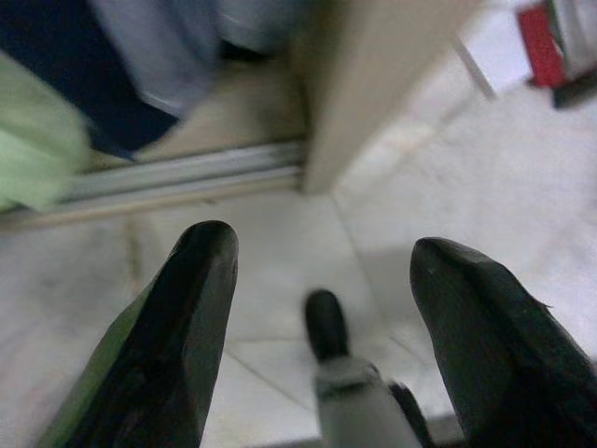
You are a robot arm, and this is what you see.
What depth does the camera see the spot at 324,321 at?

632 millimeters

What depth does the camera see the spot at 268,414 at?

646 millimeters

What depth does the camera see the spot at 239,420 at?

642 millimeters

What depth does the camera see the spot at 123,237 at?

666 millimeters

What depth does the camera see the spot at 57,141 at?

375 millimeters

